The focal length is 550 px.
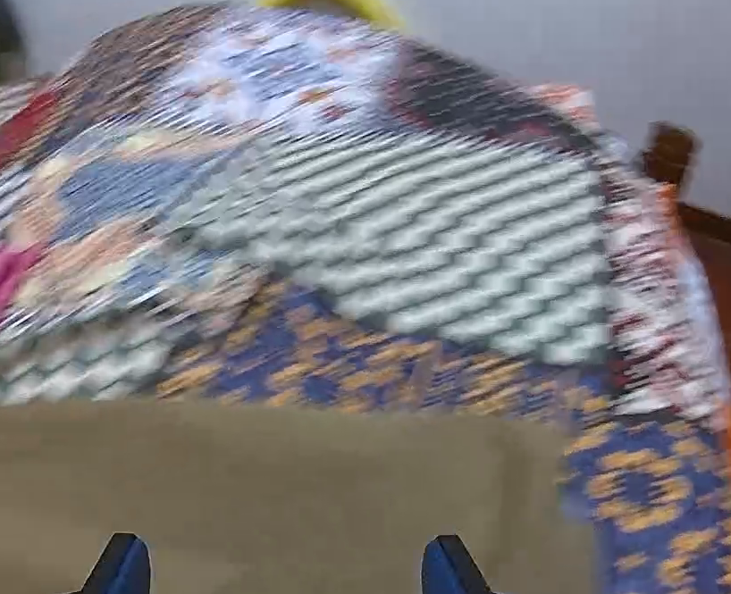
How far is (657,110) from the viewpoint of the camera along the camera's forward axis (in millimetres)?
1271

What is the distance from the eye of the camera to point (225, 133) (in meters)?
0.462

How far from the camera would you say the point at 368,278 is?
0.331 meters

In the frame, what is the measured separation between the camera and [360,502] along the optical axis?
18.6cm

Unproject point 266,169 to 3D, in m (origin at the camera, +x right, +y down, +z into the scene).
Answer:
(-0.073, -0.100, 0.417)

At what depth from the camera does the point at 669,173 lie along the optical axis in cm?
73.0

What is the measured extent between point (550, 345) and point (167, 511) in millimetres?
214

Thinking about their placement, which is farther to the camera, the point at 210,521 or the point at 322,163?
the point at 322,163

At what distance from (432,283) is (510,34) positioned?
1157 millimetres

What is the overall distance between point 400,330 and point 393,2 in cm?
118.6

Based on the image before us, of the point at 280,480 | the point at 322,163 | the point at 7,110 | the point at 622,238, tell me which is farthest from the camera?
the point at 7,110

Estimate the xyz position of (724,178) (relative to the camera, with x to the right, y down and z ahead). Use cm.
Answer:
(104.2, -39.7, 133.7)

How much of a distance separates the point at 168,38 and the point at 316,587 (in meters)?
0.581

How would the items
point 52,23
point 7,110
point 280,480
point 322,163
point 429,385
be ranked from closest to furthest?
point 280,480 < point 429,385 < point 322,163 < point 7,110 < point 52,23

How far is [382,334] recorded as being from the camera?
297 millimetres

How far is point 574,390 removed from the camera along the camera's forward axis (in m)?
0.266

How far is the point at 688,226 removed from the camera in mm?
1457

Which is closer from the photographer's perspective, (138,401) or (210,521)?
(210,521)

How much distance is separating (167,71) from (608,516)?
1.756ft

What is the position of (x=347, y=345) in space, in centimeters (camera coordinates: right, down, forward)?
(-0.9, 2.5, 28.5)

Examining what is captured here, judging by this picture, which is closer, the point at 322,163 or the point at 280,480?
the point at 280,480

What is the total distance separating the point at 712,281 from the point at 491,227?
1291mm

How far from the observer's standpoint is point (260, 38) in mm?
557
